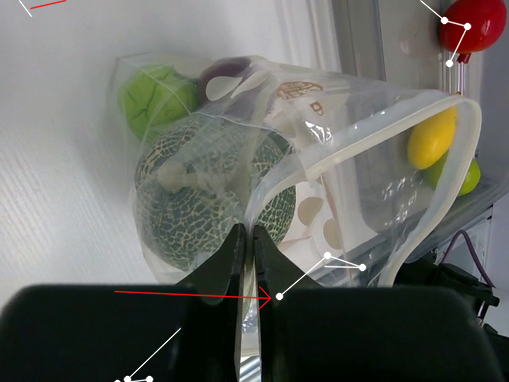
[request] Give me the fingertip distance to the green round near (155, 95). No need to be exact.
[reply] 16 cm.
